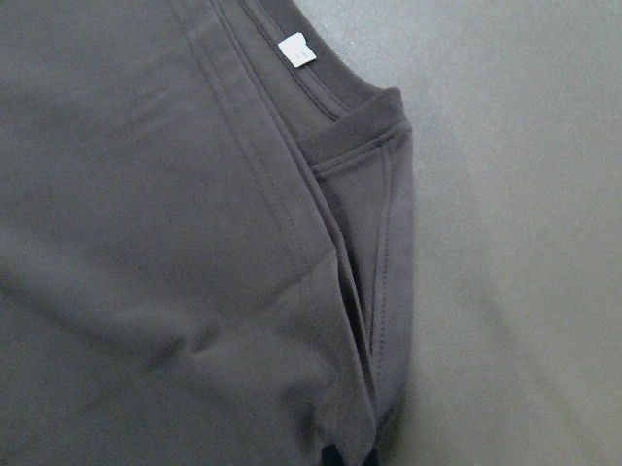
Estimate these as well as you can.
- measured depth of the point at (478,48) (cm): 22
- proximity winner the point at (405,26) vs the point at (156,382): point at (156,382)
- distance from the point at (156,382) to the point at (430,38) (cm): 21
- the point at (550,170) observed depth (cm): 20
- the point at (34,432) depth (from camera) (cm): 19
- est. distance the point at (478,48) to the point at (34,432) (cm): 27
- nearer to lens (the point at (430,38) / the point at (353,435)): point at (353,435)
